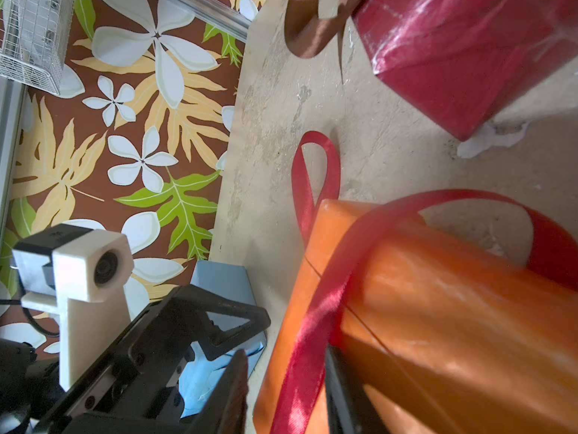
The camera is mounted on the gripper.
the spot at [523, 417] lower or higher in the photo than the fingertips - lower
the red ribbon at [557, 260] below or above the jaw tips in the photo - above
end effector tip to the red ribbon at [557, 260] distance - 11.6 cm
